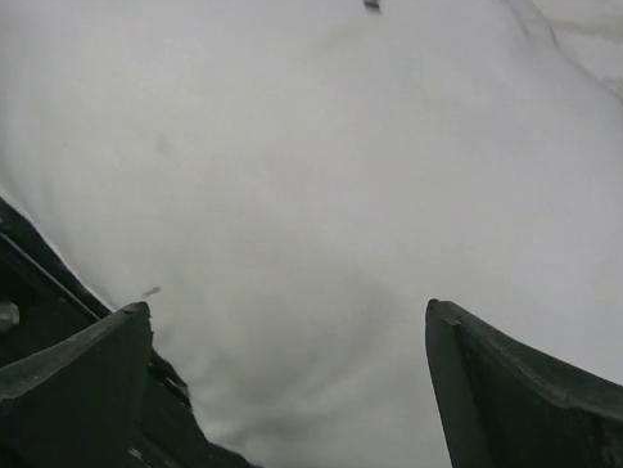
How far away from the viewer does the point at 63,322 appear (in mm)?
452

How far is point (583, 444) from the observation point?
0.207 ft

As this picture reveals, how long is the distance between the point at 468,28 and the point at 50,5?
0.646 feet

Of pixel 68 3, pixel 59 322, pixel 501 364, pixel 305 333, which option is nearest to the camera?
pixel 501 364

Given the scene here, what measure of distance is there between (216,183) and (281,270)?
0.04m

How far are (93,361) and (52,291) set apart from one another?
407mm

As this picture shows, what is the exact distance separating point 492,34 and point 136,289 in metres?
0.20

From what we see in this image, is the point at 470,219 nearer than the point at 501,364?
No

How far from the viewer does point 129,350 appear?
0.13 m

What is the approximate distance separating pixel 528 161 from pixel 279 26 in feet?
0.40

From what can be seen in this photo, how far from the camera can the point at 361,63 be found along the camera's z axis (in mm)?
220

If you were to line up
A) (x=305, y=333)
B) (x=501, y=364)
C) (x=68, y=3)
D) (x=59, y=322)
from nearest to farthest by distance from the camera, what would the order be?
(x=501, y=364) < (x=305, y=333) < (x=68, y=3) < (x=59, y=322)

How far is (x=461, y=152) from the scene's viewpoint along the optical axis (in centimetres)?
21.2

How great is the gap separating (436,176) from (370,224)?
0.116 feet

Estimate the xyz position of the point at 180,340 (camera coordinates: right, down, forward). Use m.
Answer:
(-0.054, 0.043, 0.204)

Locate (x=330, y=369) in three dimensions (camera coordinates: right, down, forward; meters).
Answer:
(0.008, 0.053, 0.197)

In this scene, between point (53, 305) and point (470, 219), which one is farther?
point (53, 305)

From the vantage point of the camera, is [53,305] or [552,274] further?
[53,305]

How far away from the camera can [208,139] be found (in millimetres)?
206

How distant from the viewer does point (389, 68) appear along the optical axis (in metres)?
0.22

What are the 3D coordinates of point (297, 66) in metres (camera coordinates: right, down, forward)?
(-0.006, -0.071, 0.215)

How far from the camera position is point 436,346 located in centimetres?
13.8

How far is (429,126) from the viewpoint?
0.21 metres
